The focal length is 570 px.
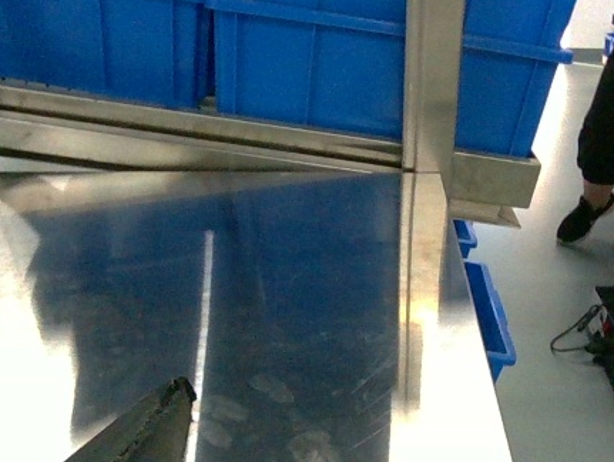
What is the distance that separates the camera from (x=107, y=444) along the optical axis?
8.5 centimetres

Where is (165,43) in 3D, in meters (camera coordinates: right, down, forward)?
(-0.198, -0.265, 0.850)

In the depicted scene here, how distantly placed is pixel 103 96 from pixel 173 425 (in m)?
0.808

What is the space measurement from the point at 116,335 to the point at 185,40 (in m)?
0.519

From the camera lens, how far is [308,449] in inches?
13.64

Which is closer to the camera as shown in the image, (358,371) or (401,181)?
(358,371)

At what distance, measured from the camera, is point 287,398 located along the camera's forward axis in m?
0.389

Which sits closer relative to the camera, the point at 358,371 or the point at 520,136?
the point at 358,371

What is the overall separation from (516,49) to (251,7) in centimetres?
34.5

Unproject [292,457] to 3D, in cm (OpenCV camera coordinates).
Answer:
(-0.9, 13.8, 34.3)

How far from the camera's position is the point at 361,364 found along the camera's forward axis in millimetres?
417

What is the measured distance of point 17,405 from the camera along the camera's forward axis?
1.301 ft

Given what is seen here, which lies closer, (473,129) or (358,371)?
(358,371)

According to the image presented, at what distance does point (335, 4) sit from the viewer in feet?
2.445

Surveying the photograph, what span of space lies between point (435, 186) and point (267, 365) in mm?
384

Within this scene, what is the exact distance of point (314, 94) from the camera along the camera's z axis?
0.803 metres

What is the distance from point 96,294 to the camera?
51.9 centimetres

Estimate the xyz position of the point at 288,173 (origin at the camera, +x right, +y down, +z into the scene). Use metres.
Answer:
(-0.024, -0.075, 0.769)

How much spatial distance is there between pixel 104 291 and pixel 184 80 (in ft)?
1.457

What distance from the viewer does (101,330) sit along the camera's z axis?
0.472 metres

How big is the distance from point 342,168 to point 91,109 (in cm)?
34.9

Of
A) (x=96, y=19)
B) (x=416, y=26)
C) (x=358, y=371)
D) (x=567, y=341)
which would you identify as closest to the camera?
(x=358, y=371)

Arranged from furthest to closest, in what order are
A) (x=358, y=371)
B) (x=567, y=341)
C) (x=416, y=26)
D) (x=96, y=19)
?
(x=567, y=341), (x=96, y=19), (x=416, y=26), (x=358, y=371)
